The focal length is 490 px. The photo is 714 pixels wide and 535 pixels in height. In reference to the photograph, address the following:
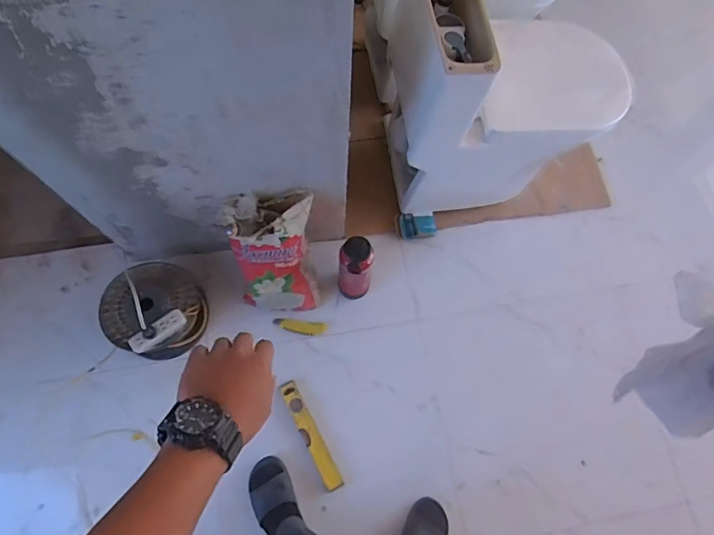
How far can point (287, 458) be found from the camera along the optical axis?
1.294 meters

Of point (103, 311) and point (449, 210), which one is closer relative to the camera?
point (103, 311)

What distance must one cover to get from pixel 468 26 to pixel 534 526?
1.265m

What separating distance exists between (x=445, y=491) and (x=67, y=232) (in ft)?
4.475

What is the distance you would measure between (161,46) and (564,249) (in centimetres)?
129.2

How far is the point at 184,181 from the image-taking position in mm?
1117

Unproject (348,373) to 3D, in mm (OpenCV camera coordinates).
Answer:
(-24, 305, 1399)

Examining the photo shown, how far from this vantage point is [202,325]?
1.448 metres

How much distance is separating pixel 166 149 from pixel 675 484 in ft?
5.193

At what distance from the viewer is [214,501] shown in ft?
4.157

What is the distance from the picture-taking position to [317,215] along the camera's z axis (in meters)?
1.320

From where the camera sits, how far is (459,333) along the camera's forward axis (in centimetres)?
145.2

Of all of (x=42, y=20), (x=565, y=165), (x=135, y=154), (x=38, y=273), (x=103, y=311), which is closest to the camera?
(x=42, y=20)

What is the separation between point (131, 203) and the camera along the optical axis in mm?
1209

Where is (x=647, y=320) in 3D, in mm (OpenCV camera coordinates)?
(867, 159, 1447)

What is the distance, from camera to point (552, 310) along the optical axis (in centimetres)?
148.7

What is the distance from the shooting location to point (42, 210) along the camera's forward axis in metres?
1.508

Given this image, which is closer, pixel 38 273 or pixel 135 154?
pixel 135 154

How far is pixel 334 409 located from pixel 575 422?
72.0 cm

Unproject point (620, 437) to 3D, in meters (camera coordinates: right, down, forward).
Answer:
(0.764, 0.493, 1.406)

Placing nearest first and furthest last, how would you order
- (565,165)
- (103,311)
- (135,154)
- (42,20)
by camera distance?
(42,20)
(135,154)
(103,311)
(565,165)

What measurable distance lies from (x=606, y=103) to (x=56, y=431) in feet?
5.638

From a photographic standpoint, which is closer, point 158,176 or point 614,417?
point 158,176
